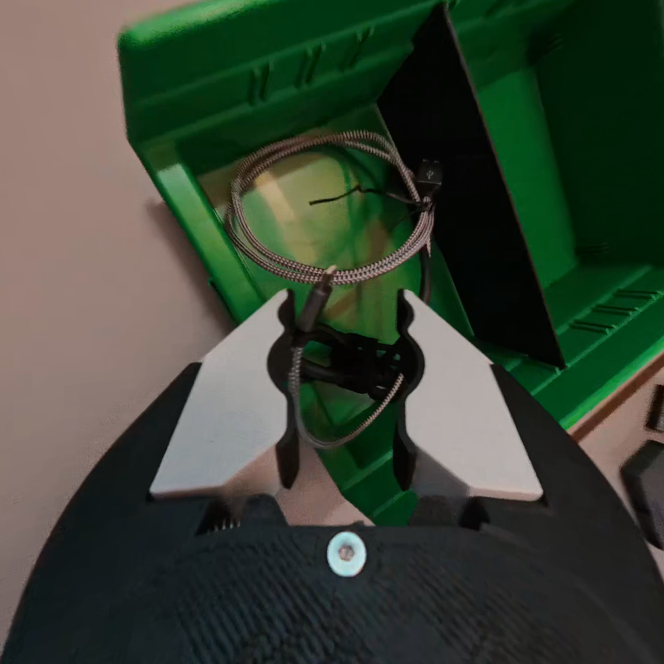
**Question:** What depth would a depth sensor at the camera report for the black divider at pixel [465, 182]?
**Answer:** 181 mm.

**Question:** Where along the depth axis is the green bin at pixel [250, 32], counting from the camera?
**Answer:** 106 mm.

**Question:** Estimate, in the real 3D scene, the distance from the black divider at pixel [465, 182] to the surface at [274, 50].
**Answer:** 115 mm.

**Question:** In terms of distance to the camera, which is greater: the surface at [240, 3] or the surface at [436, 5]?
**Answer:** The surface at [436, 5].

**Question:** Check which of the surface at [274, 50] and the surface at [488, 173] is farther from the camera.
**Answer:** The surface at [488, 173].

